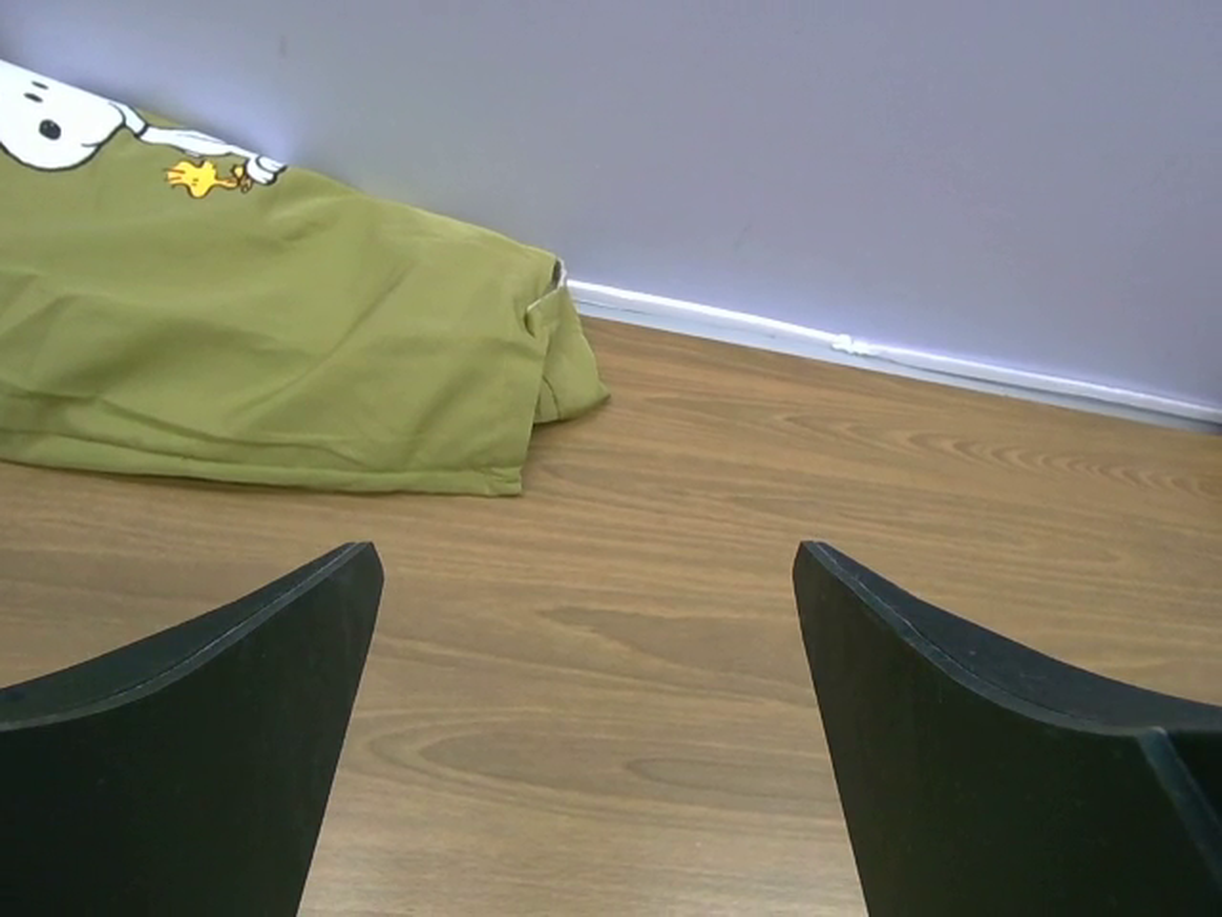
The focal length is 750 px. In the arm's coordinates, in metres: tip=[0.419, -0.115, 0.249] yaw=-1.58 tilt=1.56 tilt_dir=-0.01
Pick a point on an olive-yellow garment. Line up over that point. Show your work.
Olive-yellow garment: at (226, 316)
Where the gripper would land: (486, 835)
Error right in the image ≈ -0.166 m
Error up in the image ≈ 0.228 m
Image right, in the arm's axes = (cos(yaw), sin(yaw)) = (cos(-1.58), sin(-1.58)) = (-0.009, -1.000)
Image up, in the arm's axes = (-sin(yaw), cos(yaw)) = (1.000, -0.009)
Move = error right × image right + error up × image up = -0.166 × (-0.009, -1.000) + 0.228 × (1.000, -0.009) = (0.229, 0.164) m
New position = tip + move = (0.419, -0.115) + (0.229, 0.164) = (0.648, 0.049) m
Distance to move = √(0.229² + 0.164²) = 0.282 m
Already lined up (within 0.02 m)? 0.282 ≥ 0.02, so no
